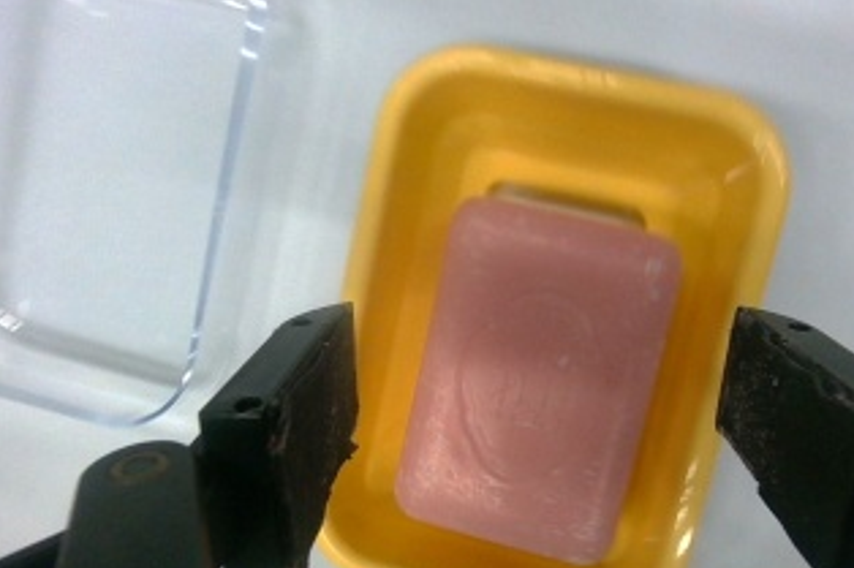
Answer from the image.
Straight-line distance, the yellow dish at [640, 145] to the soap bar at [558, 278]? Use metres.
The distance is about 0.042 metres.

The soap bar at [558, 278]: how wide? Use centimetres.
I'd say 5.0 centimetres.

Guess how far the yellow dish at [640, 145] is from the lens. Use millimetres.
It's 141 millimetres away.

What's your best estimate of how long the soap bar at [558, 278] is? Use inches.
I make the soap bar at [558, 278] about 3.0 inches.

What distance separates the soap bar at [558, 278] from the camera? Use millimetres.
Roughly 127 millimetres from the viewpoint.

